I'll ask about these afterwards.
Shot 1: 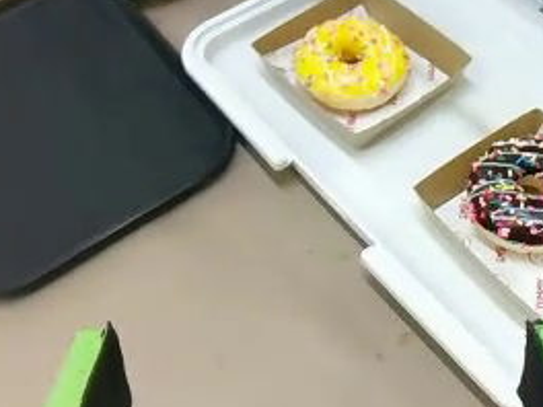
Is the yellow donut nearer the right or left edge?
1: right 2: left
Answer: 1
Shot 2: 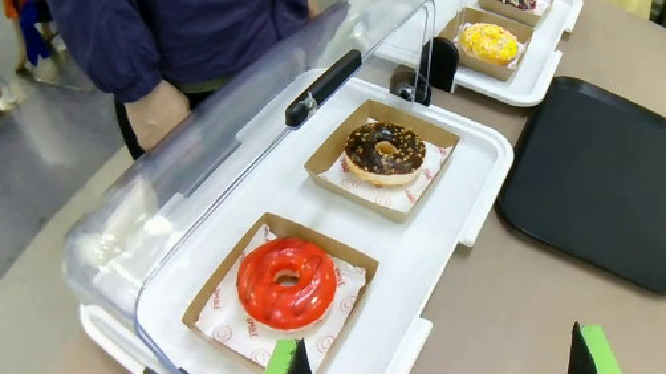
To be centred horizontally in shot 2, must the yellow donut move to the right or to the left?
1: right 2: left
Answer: 2
